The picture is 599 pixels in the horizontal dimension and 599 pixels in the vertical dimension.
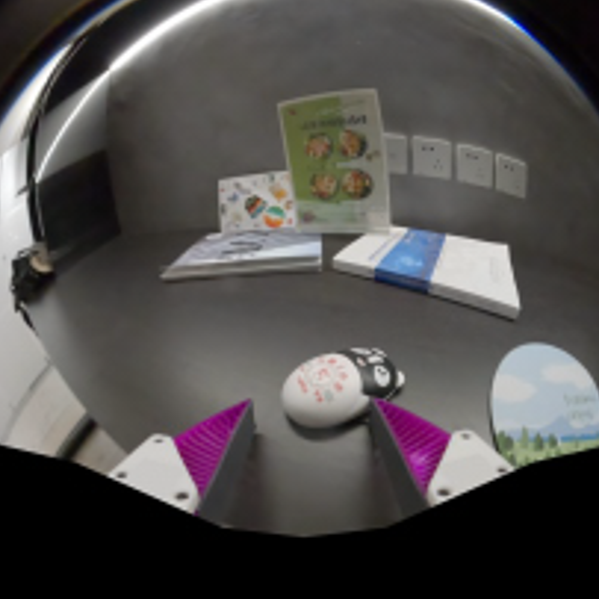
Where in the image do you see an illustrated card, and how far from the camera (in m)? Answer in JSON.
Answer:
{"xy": [334, 157], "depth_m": 0.465}

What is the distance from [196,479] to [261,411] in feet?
0.44

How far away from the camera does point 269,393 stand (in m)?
0.22

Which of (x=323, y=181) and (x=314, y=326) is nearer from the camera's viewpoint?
(x=314, y=326)

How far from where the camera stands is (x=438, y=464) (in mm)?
73

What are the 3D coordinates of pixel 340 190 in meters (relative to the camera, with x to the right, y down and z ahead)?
(0.085, -0.227, 0.499)

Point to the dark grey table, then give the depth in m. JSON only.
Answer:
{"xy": [151, 343], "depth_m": 0.293}

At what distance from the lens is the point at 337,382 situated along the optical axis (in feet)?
0.58

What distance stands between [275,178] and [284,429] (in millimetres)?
572

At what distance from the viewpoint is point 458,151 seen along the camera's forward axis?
16.09 inches

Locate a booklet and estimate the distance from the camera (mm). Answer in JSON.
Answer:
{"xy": [240, 255], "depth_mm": 488}

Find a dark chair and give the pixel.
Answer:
(63,205)

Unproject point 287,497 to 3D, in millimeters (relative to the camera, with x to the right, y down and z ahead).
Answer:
(-9, 133, 136)

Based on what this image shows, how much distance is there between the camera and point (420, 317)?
11.69 inches

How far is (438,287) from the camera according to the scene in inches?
12.69

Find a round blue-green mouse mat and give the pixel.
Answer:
(547, 405)

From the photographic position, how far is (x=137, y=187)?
0.78m

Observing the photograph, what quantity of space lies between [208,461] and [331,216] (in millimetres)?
523

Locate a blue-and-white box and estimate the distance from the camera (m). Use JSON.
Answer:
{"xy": [432, 267], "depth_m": 0.359}

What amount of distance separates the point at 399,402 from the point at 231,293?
28.6 centimetres

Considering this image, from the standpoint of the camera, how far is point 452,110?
362 millimetres

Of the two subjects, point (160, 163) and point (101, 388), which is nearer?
point (101, 388)

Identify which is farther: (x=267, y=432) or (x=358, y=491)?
(x=267, y=432)
